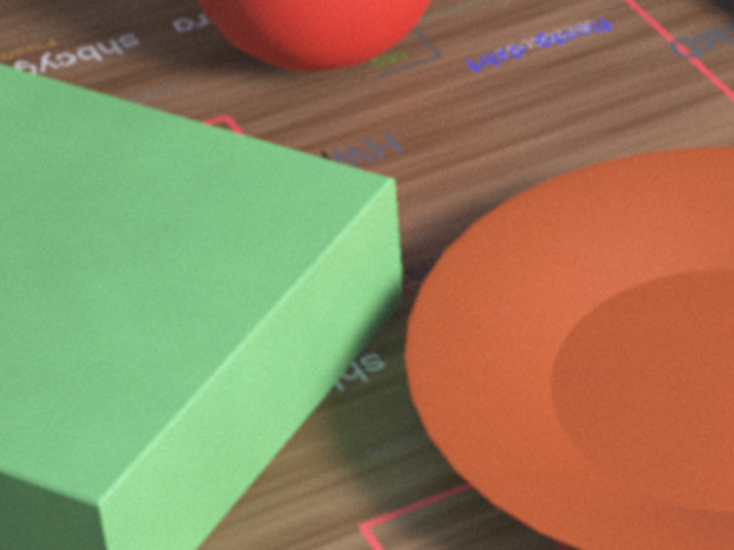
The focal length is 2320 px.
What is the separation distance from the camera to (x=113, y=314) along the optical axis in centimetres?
55.1

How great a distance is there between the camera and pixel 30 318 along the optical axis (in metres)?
0.551

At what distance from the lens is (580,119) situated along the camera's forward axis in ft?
2.208

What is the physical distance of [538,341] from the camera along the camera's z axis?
587mm

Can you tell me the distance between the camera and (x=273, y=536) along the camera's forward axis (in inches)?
21.61

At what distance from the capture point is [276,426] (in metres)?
0.566
